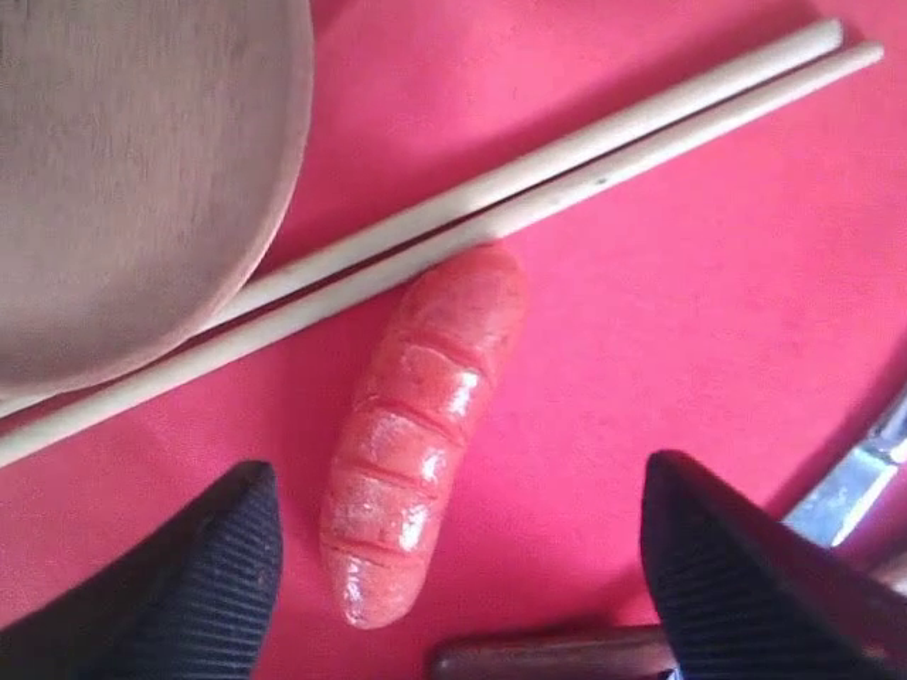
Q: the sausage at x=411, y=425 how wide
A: Just about 1.1 inches.
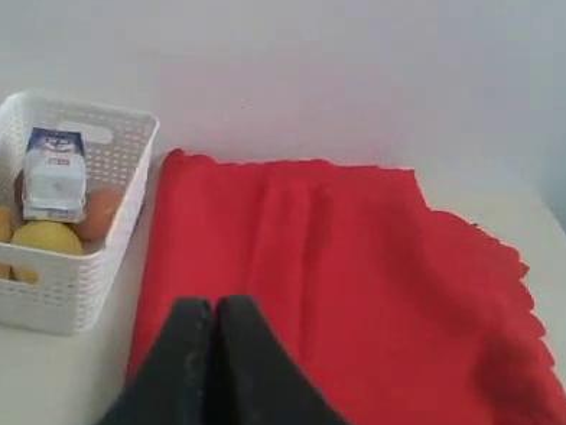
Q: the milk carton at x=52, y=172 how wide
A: Just about 2.1 inches.
